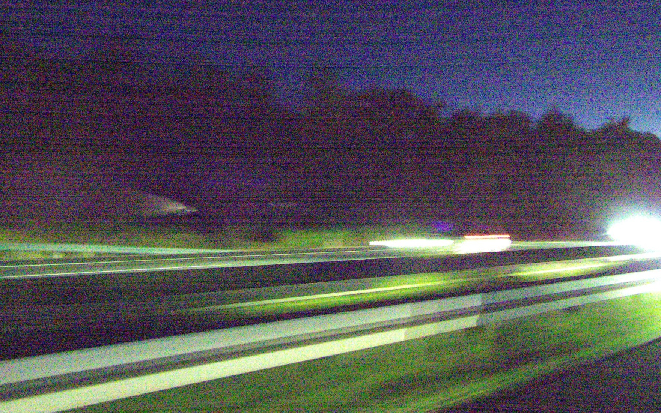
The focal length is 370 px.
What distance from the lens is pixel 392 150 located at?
36123mm

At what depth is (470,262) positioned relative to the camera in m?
6.93

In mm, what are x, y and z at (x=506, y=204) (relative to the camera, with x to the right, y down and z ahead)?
(19913, -225, 41493)

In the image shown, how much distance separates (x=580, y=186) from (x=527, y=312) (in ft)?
180

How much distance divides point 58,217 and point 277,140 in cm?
1487

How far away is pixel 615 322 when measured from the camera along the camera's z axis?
5.23 meters

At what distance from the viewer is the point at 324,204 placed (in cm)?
2925

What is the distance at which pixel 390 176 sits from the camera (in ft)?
114

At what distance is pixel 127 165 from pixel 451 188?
28588 mm

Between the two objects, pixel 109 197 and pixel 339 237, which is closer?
pixel 109 197

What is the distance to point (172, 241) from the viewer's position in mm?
23116

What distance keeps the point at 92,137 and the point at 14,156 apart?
12.9ft

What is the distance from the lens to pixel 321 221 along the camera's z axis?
28697 mm

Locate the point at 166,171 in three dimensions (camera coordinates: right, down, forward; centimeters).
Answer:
(-1129, -229, 2559)

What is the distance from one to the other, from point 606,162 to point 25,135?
6931 centimetres

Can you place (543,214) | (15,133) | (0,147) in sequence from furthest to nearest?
(543,214), (15,133), (0,147)

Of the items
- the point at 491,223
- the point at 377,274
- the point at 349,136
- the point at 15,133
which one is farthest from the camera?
the point at 491,223

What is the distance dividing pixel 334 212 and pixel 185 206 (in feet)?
37.1

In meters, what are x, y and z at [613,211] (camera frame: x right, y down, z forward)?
(39.55, 0.62, 51.16)

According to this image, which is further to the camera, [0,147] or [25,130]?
[25,130]

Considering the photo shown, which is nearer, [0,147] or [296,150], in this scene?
[0,147]

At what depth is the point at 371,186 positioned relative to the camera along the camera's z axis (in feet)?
104

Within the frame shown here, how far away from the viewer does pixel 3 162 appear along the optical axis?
2108cm
